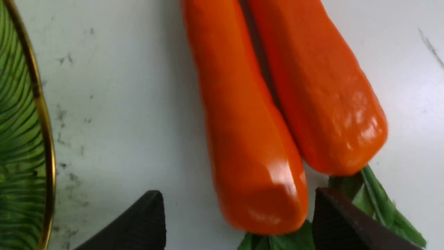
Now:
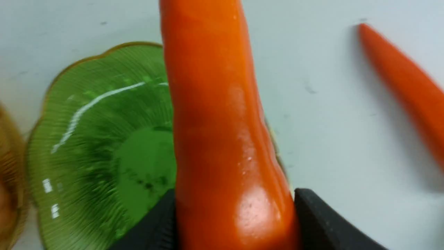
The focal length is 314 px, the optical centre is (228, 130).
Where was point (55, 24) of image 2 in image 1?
out of view
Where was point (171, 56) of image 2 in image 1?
moved
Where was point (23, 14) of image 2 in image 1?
out of view
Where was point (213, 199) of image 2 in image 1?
moved
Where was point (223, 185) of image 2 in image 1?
moved
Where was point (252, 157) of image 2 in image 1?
moved
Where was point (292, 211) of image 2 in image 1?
on the gripper
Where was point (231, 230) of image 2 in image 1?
moved
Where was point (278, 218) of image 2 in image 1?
moved
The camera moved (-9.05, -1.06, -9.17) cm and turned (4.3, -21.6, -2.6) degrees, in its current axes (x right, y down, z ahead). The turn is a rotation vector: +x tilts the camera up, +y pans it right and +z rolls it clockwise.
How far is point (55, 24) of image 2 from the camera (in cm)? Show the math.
Match in image 1: out of view, so can't triangulate
Estimated depth ≈ 35.9 cm
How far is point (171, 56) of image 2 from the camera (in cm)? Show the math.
Match in image 1: it moved, so can't triangulate
Estimated depth ≈ 10.2 cm
